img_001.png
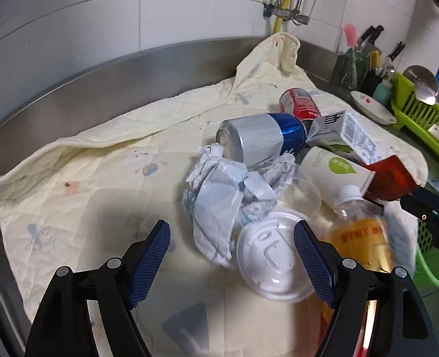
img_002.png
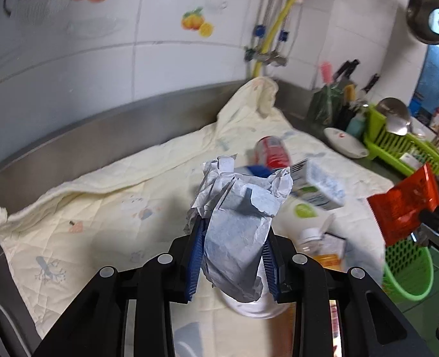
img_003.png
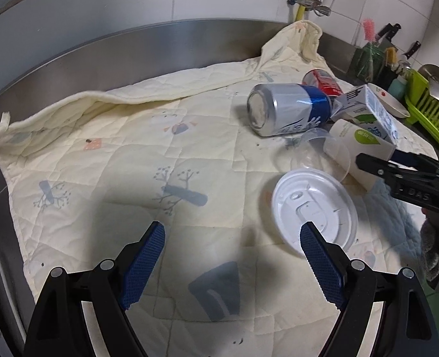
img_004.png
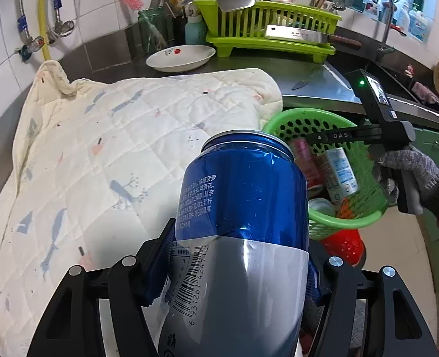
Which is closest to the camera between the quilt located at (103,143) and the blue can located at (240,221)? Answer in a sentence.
The blue can is closer.
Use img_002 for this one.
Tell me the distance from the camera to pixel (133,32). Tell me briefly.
231 mm from the camera.
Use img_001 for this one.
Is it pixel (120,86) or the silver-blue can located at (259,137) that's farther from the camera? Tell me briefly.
Pixel (120,86), I'd say.
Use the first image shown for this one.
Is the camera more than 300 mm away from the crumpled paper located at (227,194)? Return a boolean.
False
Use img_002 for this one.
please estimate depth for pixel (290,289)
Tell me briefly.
Depth: 62 mm.
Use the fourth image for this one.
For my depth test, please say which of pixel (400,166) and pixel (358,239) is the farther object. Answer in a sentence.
That would be pixel (358,239).
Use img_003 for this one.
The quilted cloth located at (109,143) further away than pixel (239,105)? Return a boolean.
False
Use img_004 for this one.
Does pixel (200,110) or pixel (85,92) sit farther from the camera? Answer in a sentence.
Pixel (85,92) is further away.
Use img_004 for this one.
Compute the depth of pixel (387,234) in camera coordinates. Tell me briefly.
844 mm from the camera.
